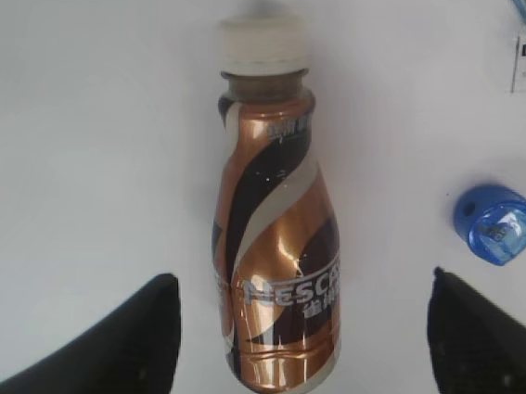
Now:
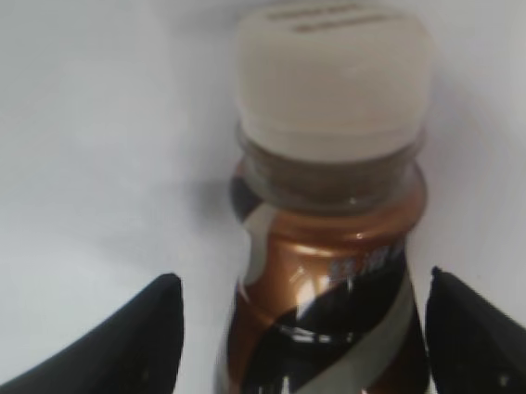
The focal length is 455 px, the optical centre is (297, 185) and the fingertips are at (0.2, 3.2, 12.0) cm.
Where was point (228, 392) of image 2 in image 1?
[221, 227]
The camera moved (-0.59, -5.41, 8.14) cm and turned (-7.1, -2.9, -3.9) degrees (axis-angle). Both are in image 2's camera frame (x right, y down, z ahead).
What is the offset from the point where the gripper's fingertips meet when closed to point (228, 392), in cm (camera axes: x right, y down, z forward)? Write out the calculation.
In image 1: (221, 227)
Lens distortion: small
Corrected for the turn = (221, 227) rotated by (7.1, 2.9, 3.9) degrees = (244, 166)
Disparity in y = 166 − 392 = -226 px
Pixels from centre = 166 − 185 = -19 px
Depth = (focal length × move down − pixels from centre × move ahead) ÷ disparity = (455 × (-5.41) − (-19) × 8.14) ÷ (-226) = (-2461.55 − (-154.66)) ÷ (-226) = -2306.89 ÷ (-226) = 10.2 cm
Right of the camera = (x − centre x) × depth ÷ focal length = (228 − 297) × 10.2 ÷ 455 = -1.5 cm
Down from the camera = (y − centre y) × depth ÷ focal length = (392 − 185) × 10.2 ÷ 455 = 4.6 cm
Offset = (right, down, depth) − fingertips = (-1.5, 4.6, 10.2) − (0.2, 3.2, 12.0) = (-1.7, 1.4, -1.8) cm
Between the fingers? yes
